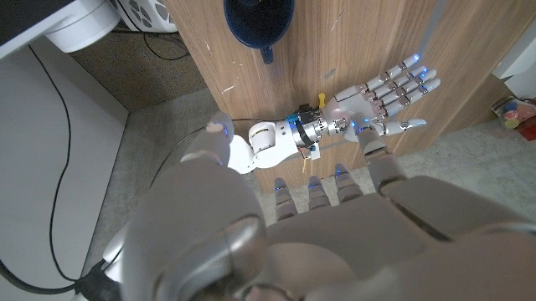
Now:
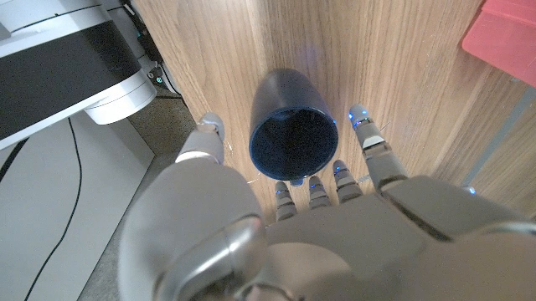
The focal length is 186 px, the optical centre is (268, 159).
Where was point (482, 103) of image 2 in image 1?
out of view
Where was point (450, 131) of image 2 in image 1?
[396, 12]
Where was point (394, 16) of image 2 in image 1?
out of view
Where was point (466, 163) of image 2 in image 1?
[411, 48]
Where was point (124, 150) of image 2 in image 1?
[95, 108]
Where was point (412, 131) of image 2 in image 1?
[365, 15]
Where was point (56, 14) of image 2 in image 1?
out of view
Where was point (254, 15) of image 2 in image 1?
out of view
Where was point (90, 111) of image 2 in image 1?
[52, 37]
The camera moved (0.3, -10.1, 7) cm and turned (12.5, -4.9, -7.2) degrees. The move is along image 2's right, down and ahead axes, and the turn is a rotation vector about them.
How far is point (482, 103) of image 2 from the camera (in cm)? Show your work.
In image 1: out of view, so can't triangulate
Estimated depth ≈ 26.9 cm
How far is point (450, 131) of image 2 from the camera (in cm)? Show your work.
In image 1: (396, 12)
Lens distortion: small, but non-square pixels can throw off triangulation
Estimated depth ≈ 30.0 cm
